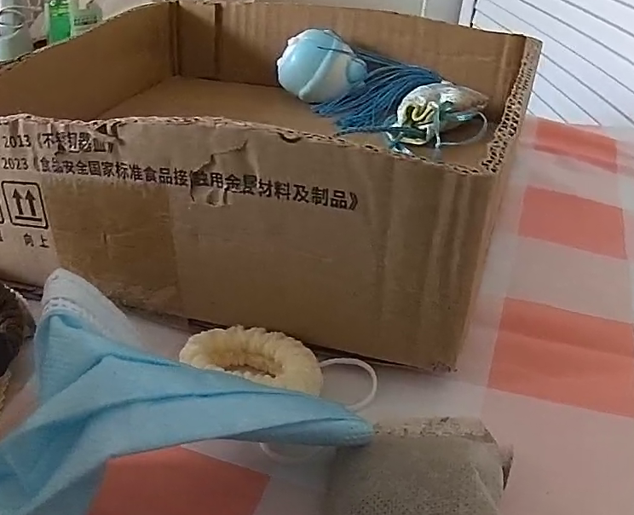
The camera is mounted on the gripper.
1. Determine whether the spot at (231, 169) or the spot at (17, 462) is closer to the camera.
spot at (17, 462)
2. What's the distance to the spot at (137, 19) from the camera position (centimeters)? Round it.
38
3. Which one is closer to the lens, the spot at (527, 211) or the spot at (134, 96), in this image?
spot at (527, 211)
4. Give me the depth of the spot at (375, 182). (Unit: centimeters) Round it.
18
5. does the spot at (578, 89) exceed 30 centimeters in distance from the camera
Yes.
